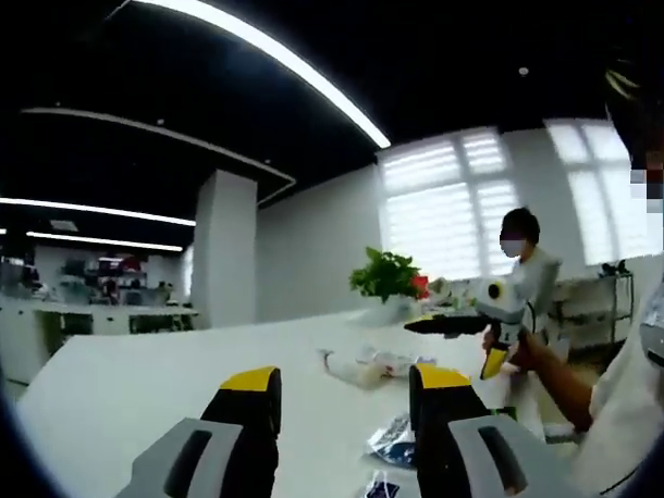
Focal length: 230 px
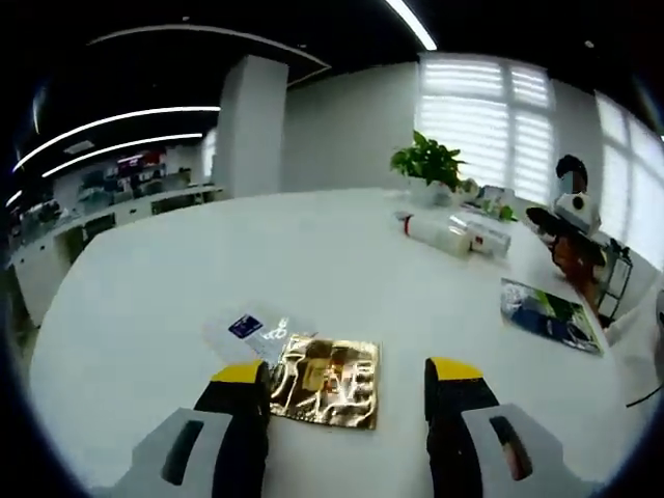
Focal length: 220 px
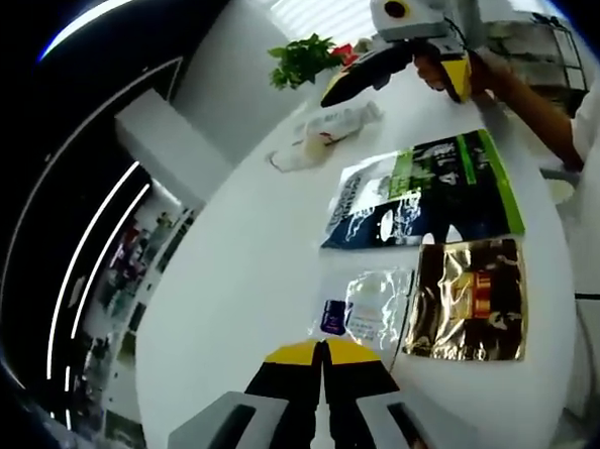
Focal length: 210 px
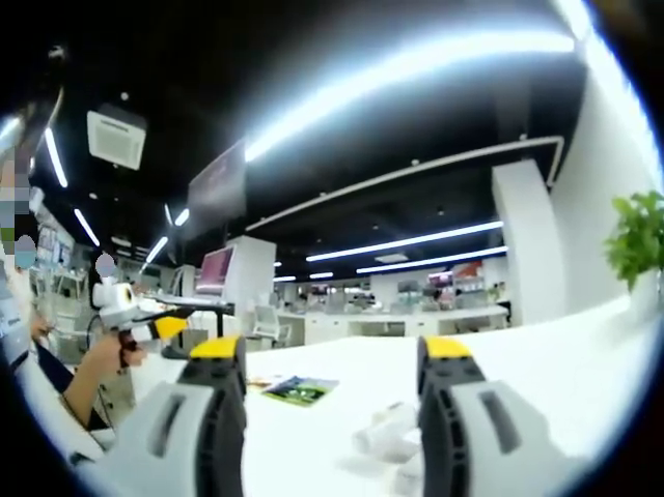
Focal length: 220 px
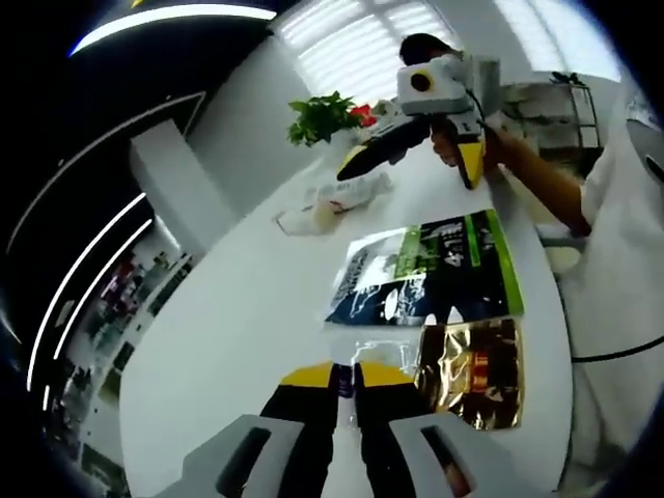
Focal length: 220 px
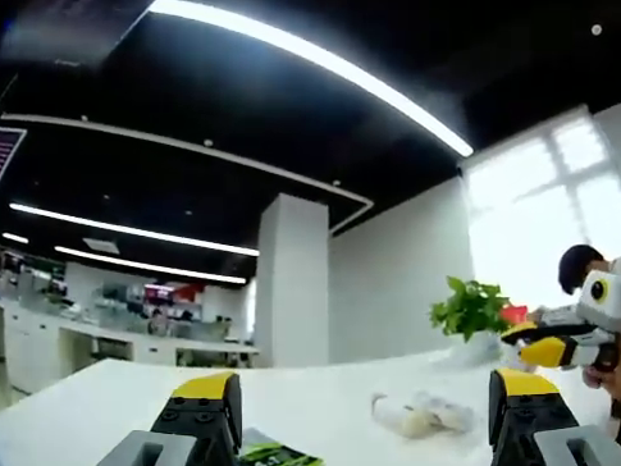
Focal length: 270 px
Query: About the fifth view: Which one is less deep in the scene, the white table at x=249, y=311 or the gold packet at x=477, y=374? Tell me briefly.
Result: Should be the gold packet.
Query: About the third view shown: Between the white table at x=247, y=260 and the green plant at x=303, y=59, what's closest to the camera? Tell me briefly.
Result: Pretty sure it's the white table.
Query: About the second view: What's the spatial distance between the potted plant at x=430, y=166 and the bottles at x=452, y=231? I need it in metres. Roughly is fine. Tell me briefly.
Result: My estimate is 0.7 m.
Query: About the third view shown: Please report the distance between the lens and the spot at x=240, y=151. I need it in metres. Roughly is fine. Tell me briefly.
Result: It's roughly 3.5 m from the lens.
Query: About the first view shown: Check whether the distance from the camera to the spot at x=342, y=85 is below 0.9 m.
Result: no
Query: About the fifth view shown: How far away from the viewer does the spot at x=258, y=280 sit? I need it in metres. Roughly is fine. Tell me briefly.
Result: About 0.3 m from the camera.
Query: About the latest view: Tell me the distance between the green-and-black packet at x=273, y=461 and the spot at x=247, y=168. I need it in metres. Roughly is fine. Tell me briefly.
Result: Roughly 3.1 m in a straight line.
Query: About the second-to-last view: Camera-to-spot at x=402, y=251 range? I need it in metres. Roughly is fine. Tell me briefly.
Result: Approximately 0.2 m.
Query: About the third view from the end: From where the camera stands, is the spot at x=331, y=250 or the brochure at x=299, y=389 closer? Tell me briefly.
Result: The brochure at x=299, y=389 is closest.
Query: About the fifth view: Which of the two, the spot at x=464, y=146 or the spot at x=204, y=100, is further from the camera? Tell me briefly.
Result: The spot at x=204, y=100 is further.
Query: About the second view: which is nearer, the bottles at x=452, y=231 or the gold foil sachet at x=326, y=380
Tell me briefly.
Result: The gold foil sachet is closest.
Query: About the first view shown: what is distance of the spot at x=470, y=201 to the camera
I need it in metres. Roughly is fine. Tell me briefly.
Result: Somewhere near 2.2 m.
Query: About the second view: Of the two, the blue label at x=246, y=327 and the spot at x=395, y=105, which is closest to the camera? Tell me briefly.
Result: The blue label at x=246, y=327.
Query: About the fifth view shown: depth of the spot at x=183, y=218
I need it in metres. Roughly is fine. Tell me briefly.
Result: It's roughly 2.2 m from the lens.
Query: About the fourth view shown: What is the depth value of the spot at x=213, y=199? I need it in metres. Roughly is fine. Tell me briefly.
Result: The depth is 0.9 m.
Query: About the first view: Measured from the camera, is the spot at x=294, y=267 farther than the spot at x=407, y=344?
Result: yes
